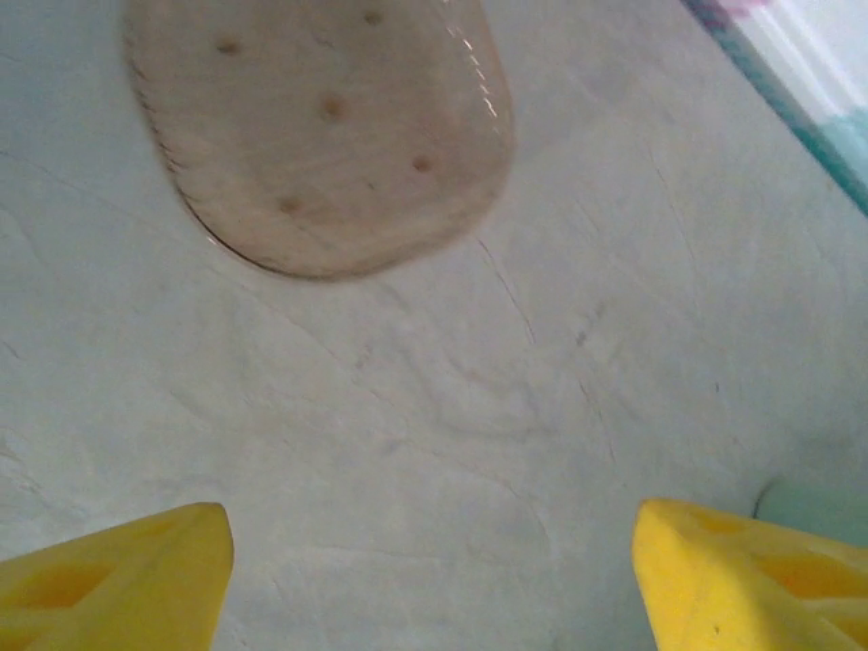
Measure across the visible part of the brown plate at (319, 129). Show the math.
Actual span ≈ 15.6 cm
Opposite edges: (156, 140), (513, 140)
Span in the image = 513 - 156 = 357 px
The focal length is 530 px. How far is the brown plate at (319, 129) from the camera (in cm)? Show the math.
Depth = focal length * actual span / span in the image = 530 * 15.6 / 357 = 23.2 cm
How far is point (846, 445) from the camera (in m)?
0.346
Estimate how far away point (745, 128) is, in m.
0.310
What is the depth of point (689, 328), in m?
0.297
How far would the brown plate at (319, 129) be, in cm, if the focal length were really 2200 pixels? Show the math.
Depth = focal length * actual span / span in the image = 2200 * 15.6 / 357 = 96.1 cm
